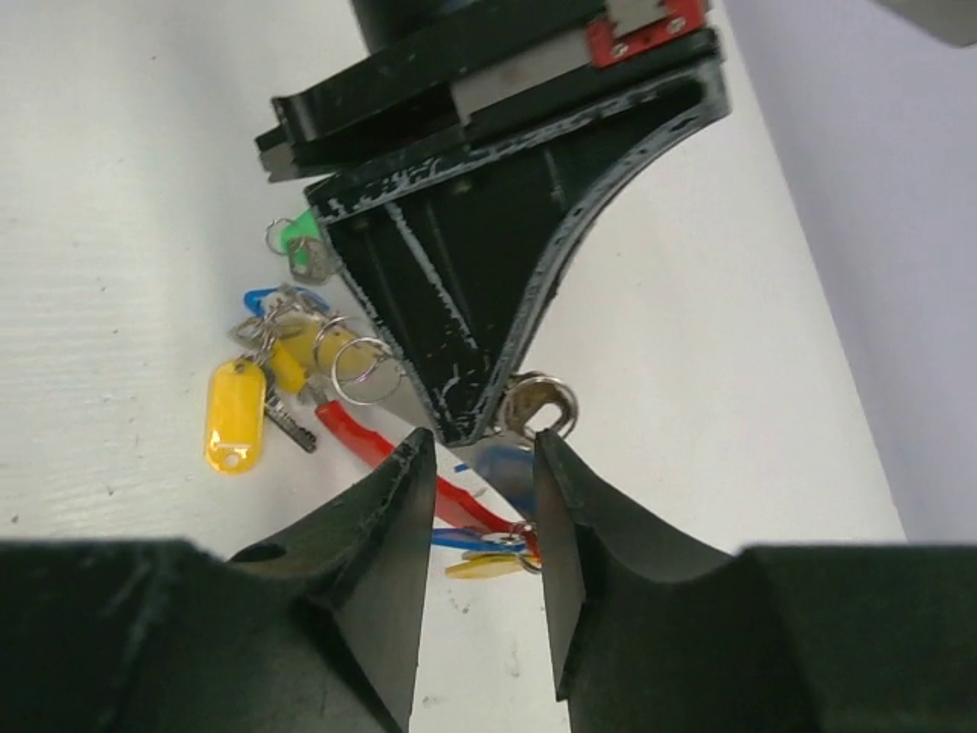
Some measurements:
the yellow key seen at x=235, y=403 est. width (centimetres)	2.1
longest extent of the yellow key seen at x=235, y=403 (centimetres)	4.9
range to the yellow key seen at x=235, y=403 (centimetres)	24.7
